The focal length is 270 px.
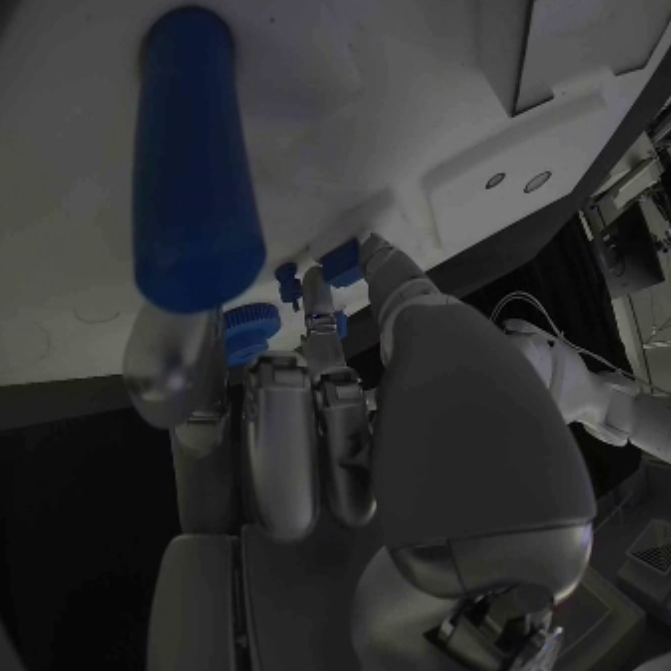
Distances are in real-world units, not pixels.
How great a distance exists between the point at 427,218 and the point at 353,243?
0.061 meters

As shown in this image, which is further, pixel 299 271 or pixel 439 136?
pixel 299 271

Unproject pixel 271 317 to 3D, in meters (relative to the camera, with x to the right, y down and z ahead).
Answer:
(-0.046, -0.010, 0.192)

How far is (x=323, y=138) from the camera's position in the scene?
82 mm

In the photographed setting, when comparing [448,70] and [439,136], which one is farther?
[439,136]

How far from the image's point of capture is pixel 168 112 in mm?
26

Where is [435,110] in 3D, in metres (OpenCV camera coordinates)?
(0.035, -0.068, 0.082)

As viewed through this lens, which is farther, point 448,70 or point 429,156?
point 429,156

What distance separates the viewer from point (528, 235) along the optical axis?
1.040ft

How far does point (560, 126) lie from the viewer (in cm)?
8.7

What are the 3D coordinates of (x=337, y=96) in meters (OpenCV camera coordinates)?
(-0.001, -0.046, 0.055)

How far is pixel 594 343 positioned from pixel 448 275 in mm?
1226

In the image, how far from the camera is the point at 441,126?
0.296 feet

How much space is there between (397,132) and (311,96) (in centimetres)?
5.0

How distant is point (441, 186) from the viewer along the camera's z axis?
11.9cm

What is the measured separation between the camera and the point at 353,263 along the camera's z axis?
0.138 metres

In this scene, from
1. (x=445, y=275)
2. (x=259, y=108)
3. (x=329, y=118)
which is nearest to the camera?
(x=259, y=108)

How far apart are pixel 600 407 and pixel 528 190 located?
1.249 feet

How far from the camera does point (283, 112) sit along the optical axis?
0.054 metres

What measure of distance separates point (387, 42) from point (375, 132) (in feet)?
0.103

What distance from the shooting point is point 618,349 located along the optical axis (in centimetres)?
81.0

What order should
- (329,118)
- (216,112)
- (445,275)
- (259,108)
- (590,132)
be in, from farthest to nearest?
1. (445,275)
2. (590,132)
3. (329,118)
4. (259,108)
5. (216,112)

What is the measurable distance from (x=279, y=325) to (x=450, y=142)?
0.518ft
